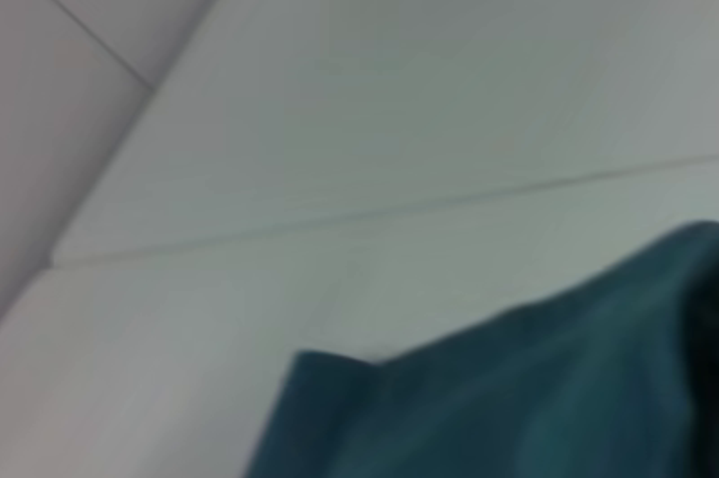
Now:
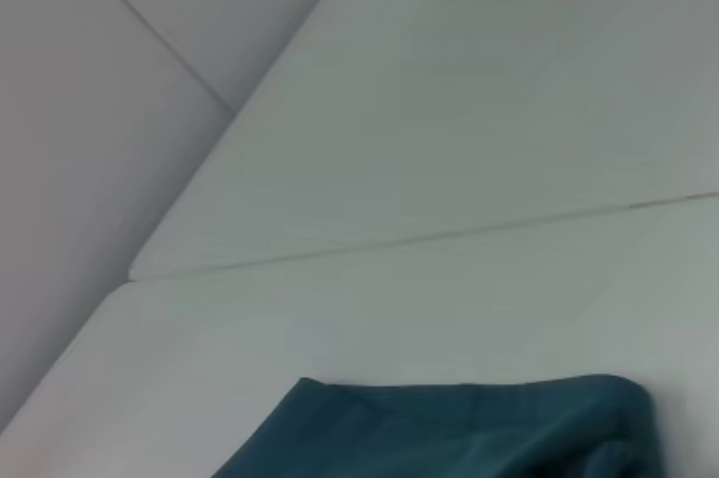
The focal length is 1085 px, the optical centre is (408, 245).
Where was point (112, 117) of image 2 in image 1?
[28, 100]
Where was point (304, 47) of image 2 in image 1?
[222, 22]
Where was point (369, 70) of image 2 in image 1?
[287, 47]
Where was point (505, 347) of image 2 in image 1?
[425, 332]
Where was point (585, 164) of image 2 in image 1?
[498, 147]
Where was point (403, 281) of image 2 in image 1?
[326, 265]
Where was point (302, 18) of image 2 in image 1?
out of view
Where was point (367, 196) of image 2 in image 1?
[289, 179]
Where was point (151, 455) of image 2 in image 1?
[83, 445]
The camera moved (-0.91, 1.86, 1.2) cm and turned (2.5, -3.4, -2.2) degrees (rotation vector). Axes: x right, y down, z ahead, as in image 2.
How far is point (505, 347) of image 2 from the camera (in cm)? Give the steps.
In image 1: (425, 332)
Lens distortion: small
With the camera's turn undone = (425, 332) rotated by (-2.5, 3.4, 2.2) degrees = (485, 382)
Parallax in y = 382 − 347 = 35 px
Pixels from centre = 382 − 245 = 137 px
Depth = (focal length × move down − pixels from centre × move ahead) / parallax = (1085 × 1.86 − 137 × 1.2) / 35 = (2018.1 − 164.4) / 35 = 1853.7 / 35 = 53.0 cm
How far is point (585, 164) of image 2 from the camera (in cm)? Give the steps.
In image 1: (498, 147)
Lens distortion: small
With the camera's turn undone = (498, 147) rotated by (-2.5, 3.4, 2.2) degrees = (566, 199)
Parallax in y = 199 − 164 = 35 px
Pixels from centre = 199 − 245 = -46 px
Depth = (focal length × move down − pixels from centre × move ahead) / parallax = (1085 × 1.86 − (-46) × 1.2) / 35 = (2018.1 − (-55.2)) / 35 = 2073.3 / 35 = 59.2 cm
